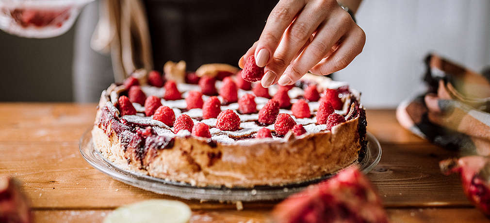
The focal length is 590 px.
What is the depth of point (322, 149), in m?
0.56
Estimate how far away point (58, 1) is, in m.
0.75
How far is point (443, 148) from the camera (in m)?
0.72
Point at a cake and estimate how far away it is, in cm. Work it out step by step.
Pixel: (233, 128)
Endpoints: (95, 122), (364, 132)
Size in the image = √((364 - 95)² + (132 - 122)²) = 269 px
Real size ≈ 28.1 cm
Depth = focal length × real size / size in the image = 590 × 28.1 / 269 = 61.6 cm
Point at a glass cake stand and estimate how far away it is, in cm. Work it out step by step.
Pixel: (214, 193)
Endpoints: (82, 154), (368, 171)
Size in the image = √((368 - 82)² + (171 - 154)²) = 287 px
Real size ≈ 27.0 cm
Depth = focal length × real size / size in the image = 590 × 27.0 / 287 = 55.5 cm
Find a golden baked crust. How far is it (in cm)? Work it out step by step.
Pixel: (229, 155)
Endpoints: (97, 147), (356, 158)
Size in the image = √((356 - 97)² + (158 - 147)²) = 259 px
Real size ≈ 24.5 cm
Depth = focal length × real size / size in the image = 590 × 24.5 / 259 = 55.8 cm
